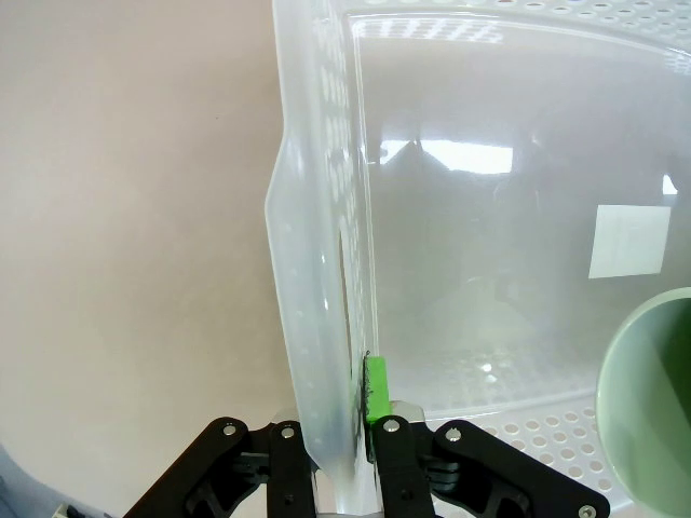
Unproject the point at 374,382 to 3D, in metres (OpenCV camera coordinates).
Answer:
(0.009, 0.038, 0.122)

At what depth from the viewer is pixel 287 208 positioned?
0.08 metres

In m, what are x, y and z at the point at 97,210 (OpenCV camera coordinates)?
(-0.132, -0.029, 0.180)

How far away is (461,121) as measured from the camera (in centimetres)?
16.2

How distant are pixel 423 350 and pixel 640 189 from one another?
15.1cm

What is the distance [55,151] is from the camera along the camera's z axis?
169 millimetres

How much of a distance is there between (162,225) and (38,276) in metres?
0.12

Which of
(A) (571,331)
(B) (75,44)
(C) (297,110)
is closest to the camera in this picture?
(C) (297,110)

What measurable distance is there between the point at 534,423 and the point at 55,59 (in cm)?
34.2

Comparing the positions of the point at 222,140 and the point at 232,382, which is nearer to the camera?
the point at 222,140

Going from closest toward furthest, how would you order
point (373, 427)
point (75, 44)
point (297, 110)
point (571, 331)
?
point (297, 110), point (373, 427), point (75, 44), point (571, 331)

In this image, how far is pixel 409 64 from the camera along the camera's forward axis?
154mm

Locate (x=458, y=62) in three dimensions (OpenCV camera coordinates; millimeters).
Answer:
(50, -90, 152)

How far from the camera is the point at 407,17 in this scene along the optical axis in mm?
145

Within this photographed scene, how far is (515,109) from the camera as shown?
159 millimetres

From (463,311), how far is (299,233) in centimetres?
13.7

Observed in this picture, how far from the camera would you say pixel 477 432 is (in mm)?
96

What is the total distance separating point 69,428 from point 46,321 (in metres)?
0.11

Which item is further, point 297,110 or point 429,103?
point 429,103

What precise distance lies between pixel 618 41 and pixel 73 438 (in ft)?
1.54

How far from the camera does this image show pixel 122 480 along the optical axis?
0.27m

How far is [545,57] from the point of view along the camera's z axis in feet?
0.49

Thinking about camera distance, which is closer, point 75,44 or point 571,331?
point 75,44
